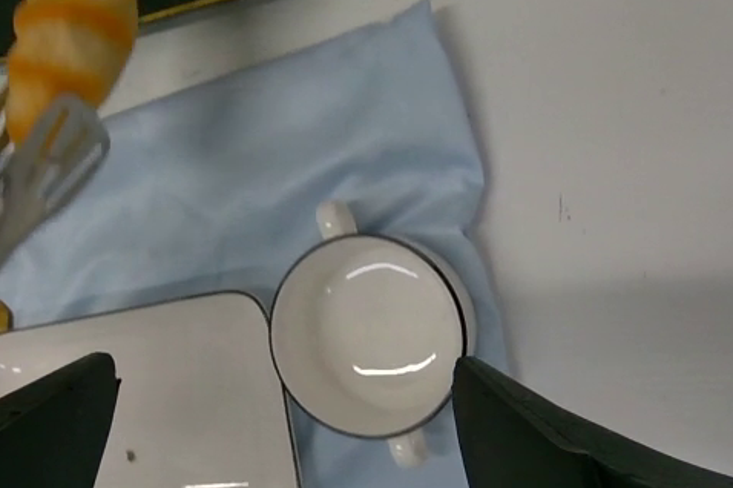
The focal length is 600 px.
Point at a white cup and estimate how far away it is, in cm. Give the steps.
Location: (374, 315)
Opposite edges: (324, 424), (419, 246)
Apparent size = √((419 - 324)² + (424 - 246)²) = 202 px
True size ≈ 10.8 cm
Distance = focal length × true size / apparent size = 600 × 10.8 / 202 = 32.1 cm
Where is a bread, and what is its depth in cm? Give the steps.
Location: (78, 13)
Opposite edges: (16, 34), (136, 38)
Apparent size = √((136 - 16)² + (38 - 34)²) = 120 px
True size ≈ 5.4 cm
Distance = focal length × true size / apparent size = 600 × 5.4 / 120 = 27.0 cm
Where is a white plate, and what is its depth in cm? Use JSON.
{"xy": [197, 465], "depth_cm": 39.3}
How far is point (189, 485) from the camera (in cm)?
39.6
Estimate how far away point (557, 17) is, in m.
0.316
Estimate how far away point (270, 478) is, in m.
0.365
